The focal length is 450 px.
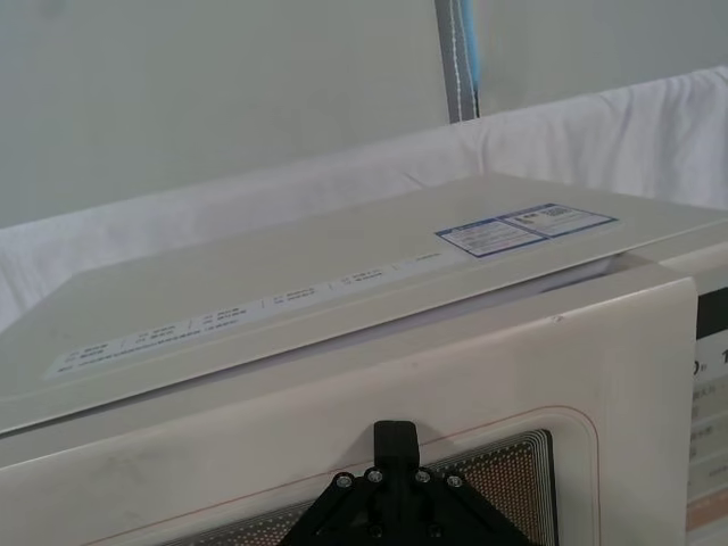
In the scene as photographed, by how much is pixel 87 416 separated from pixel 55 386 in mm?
39

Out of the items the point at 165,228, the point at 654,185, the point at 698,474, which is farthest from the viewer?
the point at 654,185

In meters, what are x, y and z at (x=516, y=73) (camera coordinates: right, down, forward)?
(0.265, -0.356, 0.794)

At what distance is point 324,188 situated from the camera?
505mm

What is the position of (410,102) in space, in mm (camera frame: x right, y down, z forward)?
(72, -287, 755)

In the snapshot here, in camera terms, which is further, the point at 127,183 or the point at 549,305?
the point at 127,183

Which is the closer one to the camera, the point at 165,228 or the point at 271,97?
the point at 165,228

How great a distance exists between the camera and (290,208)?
1.640ft

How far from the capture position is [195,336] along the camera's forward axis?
225mm

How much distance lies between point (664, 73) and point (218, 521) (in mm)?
1033

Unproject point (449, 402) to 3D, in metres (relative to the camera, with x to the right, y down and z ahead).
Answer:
(0.033, 0.052, 0.182)

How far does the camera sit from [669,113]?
604 millimetres

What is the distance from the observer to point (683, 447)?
0.710 feet

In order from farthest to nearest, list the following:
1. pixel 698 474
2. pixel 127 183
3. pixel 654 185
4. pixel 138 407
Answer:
pixel 127 183, pixel 654 185, pixel 698 474, pixel 138 407

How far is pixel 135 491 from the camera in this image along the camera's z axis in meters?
0.170

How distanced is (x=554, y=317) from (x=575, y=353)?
0.060 feet

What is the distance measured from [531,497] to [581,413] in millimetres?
45

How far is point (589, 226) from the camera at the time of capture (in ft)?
0.872

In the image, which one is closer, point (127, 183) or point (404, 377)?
point (404, 377)

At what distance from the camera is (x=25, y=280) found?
46.1 centimetres

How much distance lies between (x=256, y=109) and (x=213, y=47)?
10.8 centimetres

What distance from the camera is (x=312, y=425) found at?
0.175m

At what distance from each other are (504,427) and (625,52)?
0.899 m
